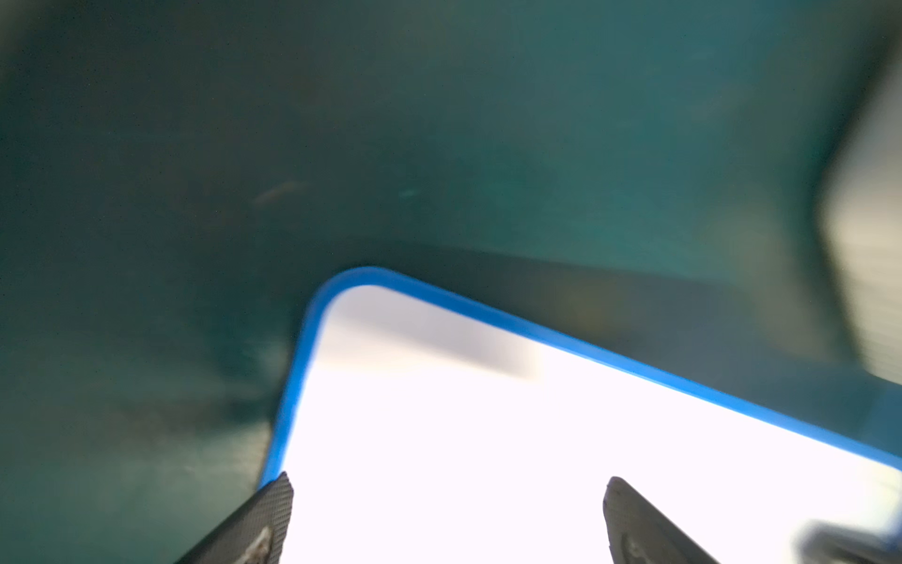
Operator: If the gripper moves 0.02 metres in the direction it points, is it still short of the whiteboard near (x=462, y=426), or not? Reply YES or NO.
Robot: YES.
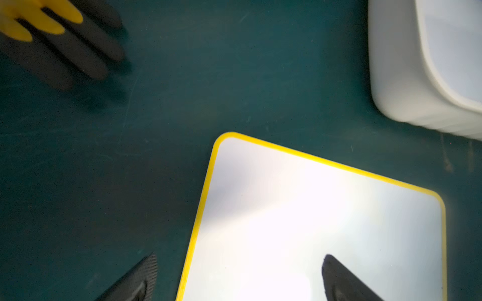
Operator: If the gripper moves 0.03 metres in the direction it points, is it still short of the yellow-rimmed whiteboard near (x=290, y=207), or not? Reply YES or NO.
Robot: YES.
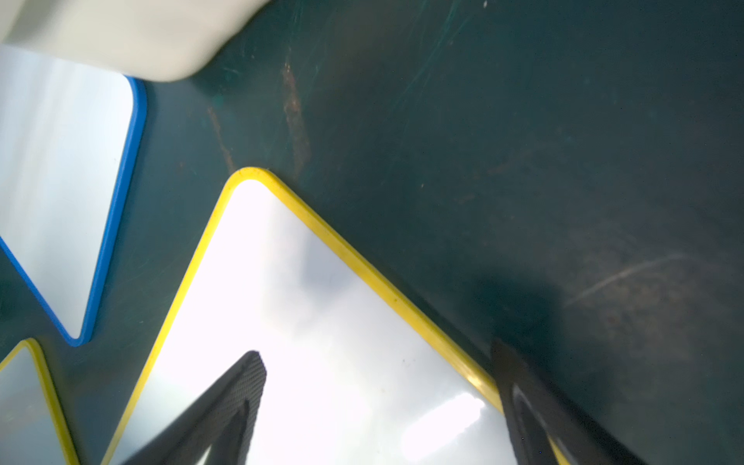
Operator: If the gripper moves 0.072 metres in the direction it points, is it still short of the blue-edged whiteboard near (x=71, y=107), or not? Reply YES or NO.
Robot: YES.
